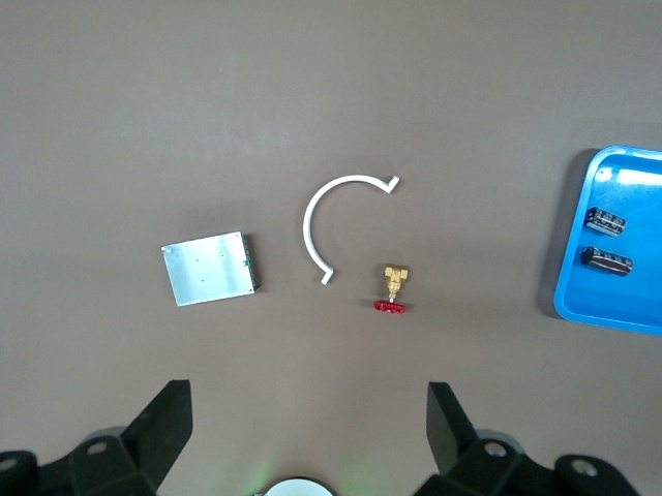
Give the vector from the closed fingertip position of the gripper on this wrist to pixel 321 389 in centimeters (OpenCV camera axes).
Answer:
(-1.2, 17.1, 51.7)

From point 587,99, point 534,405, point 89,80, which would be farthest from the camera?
point 534,405

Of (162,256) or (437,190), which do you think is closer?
(437,190)

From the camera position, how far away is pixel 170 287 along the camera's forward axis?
669 millimetres

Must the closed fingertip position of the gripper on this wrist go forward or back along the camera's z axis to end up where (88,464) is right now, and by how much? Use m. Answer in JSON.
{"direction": "back", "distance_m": 0.066}

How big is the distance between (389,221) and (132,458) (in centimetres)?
54.6

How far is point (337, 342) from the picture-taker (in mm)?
666

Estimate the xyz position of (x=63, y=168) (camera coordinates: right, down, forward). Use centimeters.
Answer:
(-43.9, -13.6, 64.5)

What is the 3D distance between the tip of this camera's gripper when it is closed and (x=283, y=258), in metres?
0.491

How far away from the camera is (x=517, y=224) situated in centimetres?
61.3

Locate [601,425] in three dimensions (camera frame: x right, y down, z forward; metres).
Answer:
(0.445, 0.288, 0.661)

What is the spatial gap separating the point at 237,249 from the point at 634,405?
690 mm

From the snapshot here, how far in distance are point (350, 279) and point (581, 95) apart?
1.428 ft

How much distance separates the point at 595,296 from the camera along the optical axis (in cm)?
62.2

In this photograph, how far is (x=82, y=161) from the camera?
2.103ft

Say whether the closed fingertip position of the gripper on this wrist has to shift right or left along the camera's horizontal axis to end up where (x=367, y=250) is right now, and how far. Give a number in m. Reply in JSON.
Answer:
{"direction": "right", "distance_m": 0.063}

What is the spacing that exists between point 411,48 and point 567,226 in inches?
14.06

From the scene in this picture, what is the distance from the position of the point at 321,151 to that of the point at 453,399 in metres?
0.525

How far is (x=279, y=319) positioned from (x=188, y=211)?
0.755ft

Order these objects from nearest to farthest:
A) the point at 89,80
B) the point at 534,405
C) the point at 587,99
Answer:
the point at 587,99
the point at 89,80
the point at 534,405

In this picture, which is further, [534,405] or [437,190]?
[534,405]

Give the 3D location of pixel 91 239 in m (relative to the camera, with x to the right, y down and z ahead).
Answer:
(-0.404, -0.022, 0.663)

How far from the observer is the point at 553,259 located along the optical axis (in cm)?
61.9

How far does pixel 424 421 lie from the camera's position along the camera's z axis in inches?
26.77

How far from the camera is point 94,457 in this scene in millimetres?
101

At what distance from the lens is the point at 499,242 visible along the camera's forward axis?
2.034ft

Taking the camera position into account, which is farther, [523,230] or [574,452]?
[574,452]
